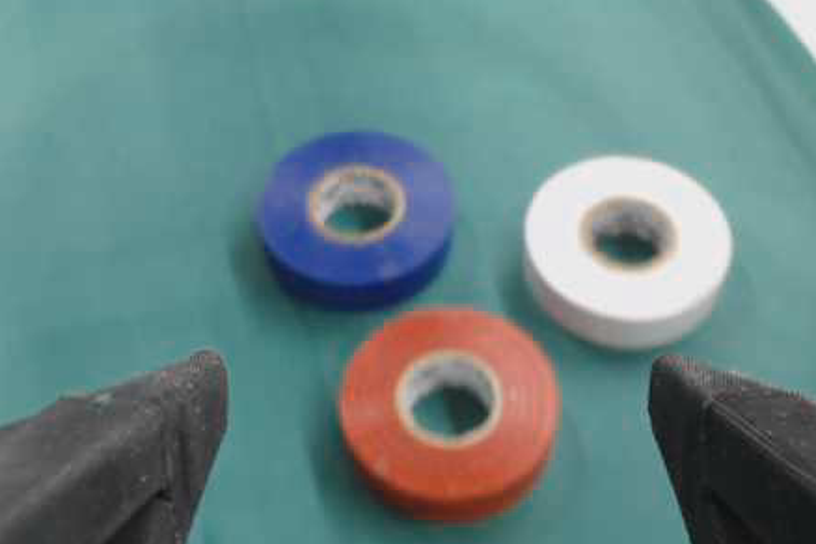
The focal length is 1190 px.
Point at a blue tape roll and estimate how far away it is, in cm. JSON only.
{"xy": [341, 271], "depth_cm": 43.7}
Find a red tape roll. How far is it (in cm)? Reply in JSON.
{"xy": [470, 476], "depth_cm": 38.7}
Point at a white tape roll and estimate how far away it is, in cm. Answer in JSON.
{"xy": [626, 239], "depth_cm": 47.1}
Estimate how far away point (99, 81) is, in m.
0.52
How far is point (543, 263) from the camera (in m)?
0.44
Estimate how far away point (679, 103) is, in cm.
51.5
